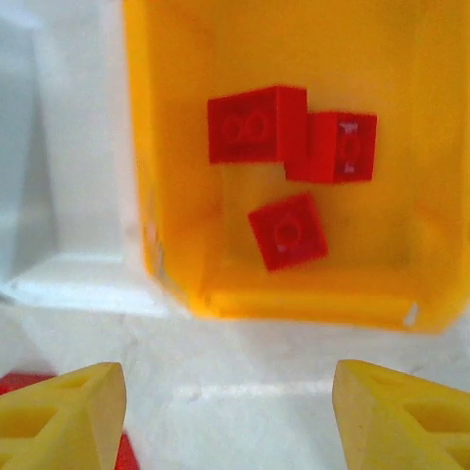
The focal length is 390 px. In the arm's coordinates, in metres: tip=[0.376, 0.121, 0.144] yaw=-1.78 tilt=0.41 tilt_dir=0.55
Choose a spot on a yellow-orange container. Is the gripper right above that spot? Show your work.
Yellow-orange container: pixel (441, 147)
Where the gripper would land: (285, 274)
Gap right in the image ≈ 0.061 m
Gap up in the image ≈ 0.058 m
Image right, in the arm's axes = (cos(yaw), sin(yaw)) = (cos(-1.78), sin(-1.78)) = (-0.208, -0.978)
Image up, in the arm's axes = (-sin(yaw), cos(yaw)) = (0.978, -0.208)
Move = gap right × image right + gap up × image up = 0.061 × (-0.208, -0.978) + 0.058 × (0.978, -0.208) = (0.044, -0.072) m
Goal = tip + move = (0.376, 0.121) + (0.044, -0.072) = (0.420, 0.049) m
Distance to move = √(0.044² + (-0.072)²) = 0.084 m
Lined up (within 0.02 m)? 0.084 ≥ 0.02, so no
